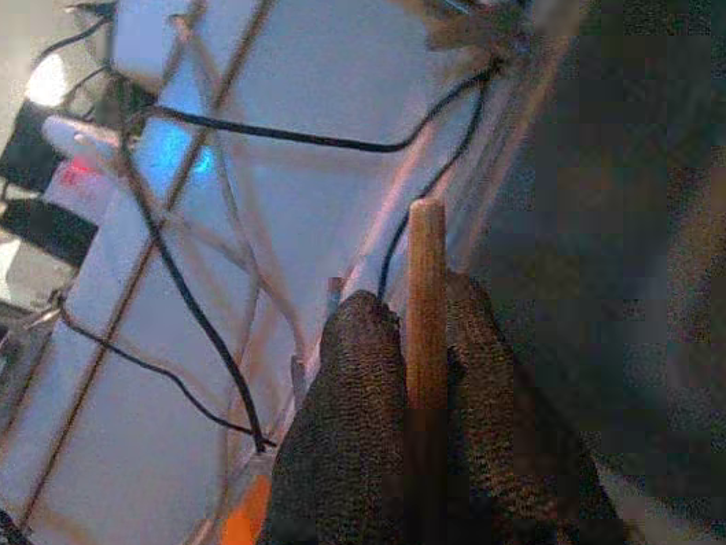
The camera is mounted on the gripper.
How far from the camera would you say pixel x=463, y=499 is?
Answer:
It's roughly 6.1 cm from the lens.
How far from the camera would you say the thin wooden stick at x=427, y=345 is?
Answer:
It's roughly 7.4 cm from the lens.
How far from the camera would you say pixel x=151, y=2 is?
Answer:
It's roughly 39.1 cm from the lens.
How far from the camera would you say pixel x=80, y=121 is?
Answer:
It's roughly 44.0 cm from the lens.
How far from the camera would you say pixel x=294, y=13 is?
Answer:
It's roughly 43.8 cm from the lens.
